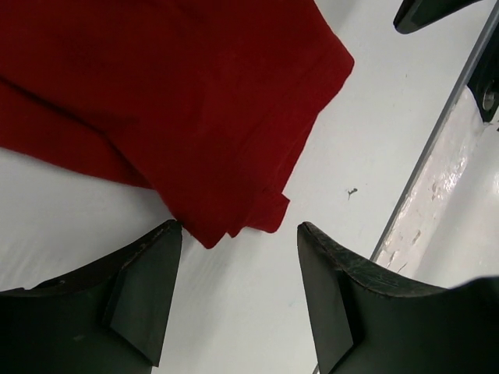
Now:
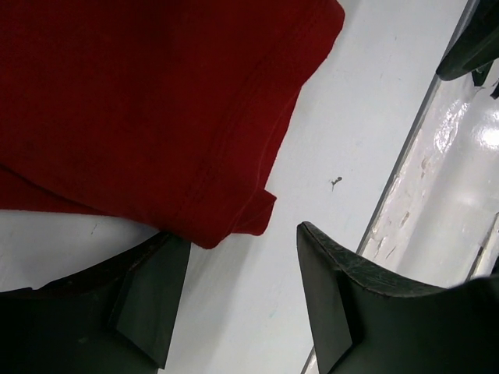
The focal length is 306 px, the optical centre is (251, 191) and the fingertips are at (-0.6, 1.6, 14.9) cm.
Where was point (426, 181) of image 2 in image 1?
[436, 203]
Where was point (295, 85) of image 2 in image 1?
[313, 112]
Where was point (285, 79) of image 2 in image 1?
[305, 108]
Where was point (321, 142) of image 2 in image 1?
[339, 157]
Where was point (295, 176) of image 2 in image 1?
[314, 183]
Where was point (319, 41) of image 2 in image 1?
[332, 80]
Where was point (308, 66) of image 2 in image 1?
[323, 99]
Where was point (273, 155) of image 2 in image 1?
[291, 165]
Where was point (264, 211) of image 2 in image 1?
[277, 211]
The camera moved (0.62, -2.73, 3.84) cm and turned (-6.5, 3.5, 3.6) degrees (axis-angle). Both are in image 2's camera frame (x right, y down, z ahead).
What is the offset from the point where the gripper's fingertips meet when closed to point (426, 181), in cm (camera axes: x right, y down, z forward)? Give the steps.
In image 1: (436, 203)
Lens distortion: small
Corrected for the turn = (436, 203) rotated by (6.5, -3.5, -3.6) degrees = (411, 158)
Disparity in y = 158 - 181 = -23 px
Pixels from centre = 158 - 191 = -33 px
Depth = (focal length * move down - pixels from centre * move ahead) / disparity = (306 * (-2.73) - (-33) * 3.84) / (-23) = (-835.38 - (-126.72)) / (-23) = -708.66 / (-23) = 30.8 cm
Right of the camera = (x - centre x) * depth / focal length = (426 - 251) * 30.8 / 306 = 17.6 cm
Down from the camera = (y - centre y) * depth / focal length = (181 - 191) * 30.8 / 306 = -1.0 cm
Offset = (right, down, depth) - fingertips = (17.6, -1.0, 30.8) - (-0.6, 1.6, 14.9) = (18.2, -2.6, 15.9) cm
Between the fingers? no
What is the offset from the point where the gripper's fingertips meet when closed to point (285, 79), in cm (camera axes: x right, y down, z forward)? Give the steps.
In image 1: (305, 108)
Lens distortion: too large to triangulate
Depth ~ 15.1 cm
Right of the camera = (x - centre x) * depth / focal length = (285 - 251) * 15.1 / 306 = 1.7 cm
Down from the camera = (y - centre y) * depth / focal length = (79 - 191) * 15.1 / 306 = -5.5 cm
Offset = (right, down, depth) - fingertips = (1.7, -5.5, 15.1) - (-0.6, 1.6, 14.9) = (2.3, -7.1, 0.2) cm
Between the fingers? no
